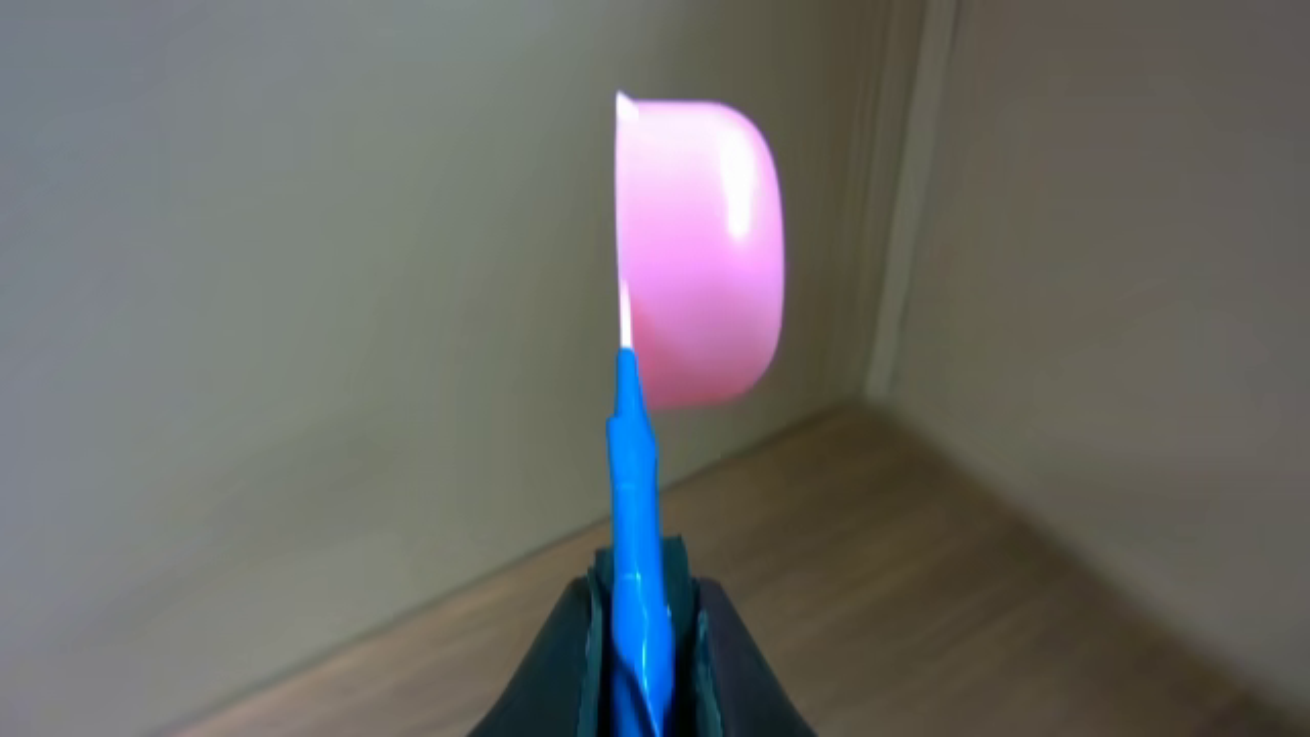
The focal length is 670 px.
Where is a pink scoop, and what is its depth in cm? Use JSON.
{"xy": [699, 201], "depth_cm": 13.3}
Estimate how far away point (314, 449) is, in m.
0.453
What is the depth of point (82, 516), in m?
0.400
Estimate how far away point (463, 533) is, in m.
0.562
